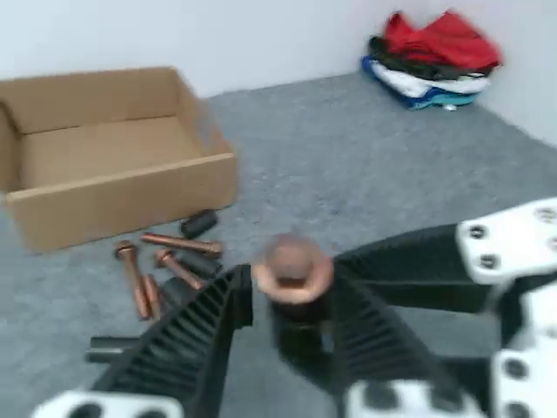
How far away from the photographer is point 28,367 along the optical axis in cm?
26.4

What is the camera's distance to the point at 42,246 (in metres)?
0.33

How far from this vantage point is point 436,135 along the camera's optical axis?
21.72 inches

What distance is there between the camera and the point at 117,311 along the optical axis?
301mm

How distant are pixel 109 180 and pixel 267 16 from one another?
35.5 centimetres

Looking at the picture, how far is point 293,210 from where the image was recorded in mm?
405

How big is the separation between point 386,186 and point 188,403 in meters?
0.41

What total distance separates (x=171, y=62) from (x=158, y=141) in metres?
0.13

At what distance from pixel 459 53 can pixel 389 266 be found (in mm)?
593

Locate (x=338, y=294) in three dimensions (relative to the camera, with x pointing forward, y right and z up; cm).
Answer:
(11.2, 1.7, -2.4)

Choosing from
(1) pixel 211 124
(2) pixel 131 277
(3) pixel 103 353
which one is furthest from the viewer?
(1) pixel 211 124

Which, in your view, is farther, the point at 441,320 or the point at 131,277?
the point at 441,320

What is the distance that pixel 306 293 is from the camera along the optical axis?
11.1 cm

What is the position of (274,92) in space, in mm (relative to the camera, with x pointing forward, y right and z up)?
(566, -4, 168)

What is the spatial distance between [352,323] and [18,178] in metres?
0.38

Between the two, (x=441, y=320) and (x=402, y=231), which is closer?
(x=441, y=320)

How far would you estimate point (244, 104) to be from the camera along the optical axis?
53.3 centimetres

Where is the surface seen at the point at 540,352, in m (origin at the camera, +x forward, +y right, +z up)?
(0.085, 0.057, -0.031)

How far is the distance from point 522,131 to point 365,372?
64.3 cm

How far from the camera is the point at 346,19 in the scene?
24.75 inches

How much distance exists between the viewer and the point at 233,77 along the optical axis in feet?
1.91

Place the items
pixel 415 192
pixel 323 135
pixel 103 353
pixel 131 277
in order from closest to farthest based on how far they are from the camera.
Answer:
pixel 103 353 → pixel 131 277 → pixel 415 192 → pixel 323 135

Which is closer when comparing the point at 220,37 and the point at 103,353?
the point at 103,353
